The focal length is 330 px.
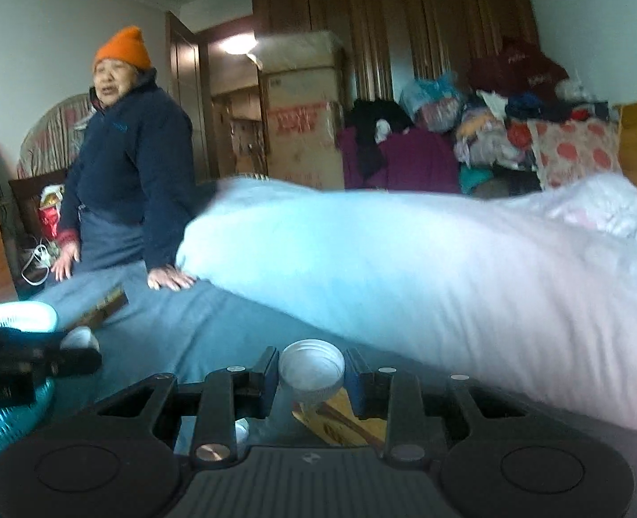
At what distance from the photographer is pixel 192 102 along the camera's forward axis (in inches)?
103.90

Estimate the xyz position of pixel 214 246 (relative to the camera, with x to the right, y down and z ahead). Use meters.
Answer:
(-0.236, -0.028, 0.728)

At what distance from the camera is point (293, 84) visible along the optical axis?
1.80 meters

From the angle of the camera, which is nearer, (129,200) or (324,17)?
(129,200)

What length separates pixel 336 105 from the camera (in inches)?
69.63

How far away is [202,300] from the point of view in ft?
2.25

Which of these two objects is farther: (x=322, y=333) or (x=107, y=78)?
(x=107, y=78)

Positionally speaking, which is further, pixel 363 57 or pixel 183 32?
pixel 183 32

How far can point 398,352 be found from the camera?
0.44 metres

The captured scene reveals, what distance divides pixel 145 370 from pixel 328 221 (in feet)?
1.24

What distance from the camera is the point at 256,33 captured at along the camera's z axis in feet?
6.70

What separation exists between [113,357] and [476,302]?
22.72 inches

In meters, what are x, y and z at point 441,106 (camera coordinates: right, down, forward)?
(0.648, -0.802, 1.529)

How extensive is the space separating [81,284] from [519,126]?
186.7 cm

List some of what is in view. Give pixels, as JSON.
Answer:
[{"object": "basket", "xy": [1, 416]}]

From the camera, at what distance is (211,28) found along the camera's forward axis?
2.51 meters

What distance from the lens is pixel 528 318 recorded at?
30.5 cm

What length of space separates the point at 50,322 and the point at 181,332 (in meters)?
0.25
